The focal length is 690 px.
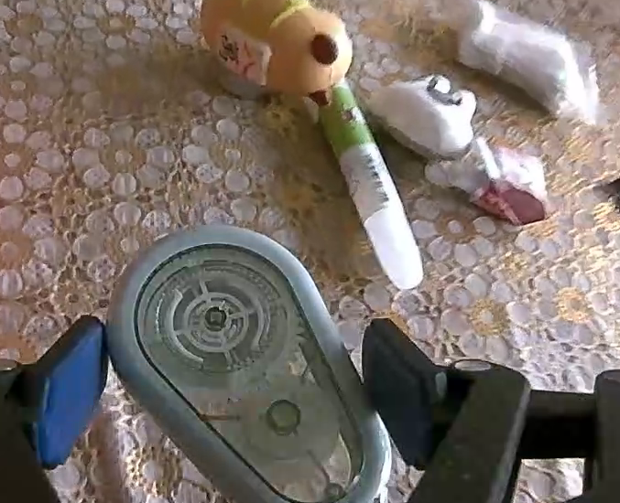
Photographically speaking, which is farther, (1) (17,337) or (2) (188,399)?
(1) (17,337)

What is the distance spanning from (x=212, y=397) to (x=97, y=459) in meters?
0.101

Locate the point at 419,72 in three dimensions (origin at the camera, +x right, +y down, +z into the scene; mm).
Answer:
(62, -98, 369)

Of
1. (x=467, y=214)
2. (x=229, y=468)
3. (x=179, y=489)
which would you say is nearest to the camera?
(x=229, y=468)

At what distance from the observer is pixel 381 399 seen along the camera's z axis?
131 mm

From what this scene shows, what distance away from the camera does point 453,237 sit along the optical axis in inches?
12.24

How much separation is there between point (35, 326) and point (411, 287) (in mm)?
153

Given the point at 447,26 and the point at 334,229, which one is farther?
the point at 447,26

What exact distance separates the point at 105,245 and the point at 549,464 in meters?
0.200

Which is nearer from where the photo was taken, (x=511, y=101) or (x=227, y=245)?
(x=227, y=245)

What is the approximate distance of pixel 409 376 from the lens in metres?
0.120

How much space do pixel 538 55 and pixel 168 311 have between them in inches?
11.95

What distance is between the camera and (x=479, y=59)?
1.216 ft

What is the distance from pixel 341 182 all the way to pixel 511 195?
8.0 cm

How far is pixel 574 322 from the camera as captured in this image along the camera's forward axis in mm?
301

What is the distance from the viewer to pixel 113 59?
12.55 inches

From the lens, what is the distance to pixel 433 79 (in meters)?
0.334

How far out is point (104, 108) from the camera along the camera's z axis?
0.301 metres

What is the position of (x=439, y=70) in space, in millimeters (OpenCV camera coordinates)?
(74, -100, 374)

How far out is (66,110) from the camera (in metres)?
0.295

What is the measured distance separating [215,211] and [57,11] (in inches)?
5.87

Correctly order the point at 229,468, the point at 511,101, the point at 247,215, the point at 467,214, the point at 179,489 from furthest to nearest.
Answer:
the point at 511,101, the point at 467,214, the point at 247,215, the point at 179,489, the point at 229,468

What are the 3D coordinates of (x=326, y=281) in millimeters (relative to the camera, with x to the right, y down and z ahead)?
(7, 12, 281)
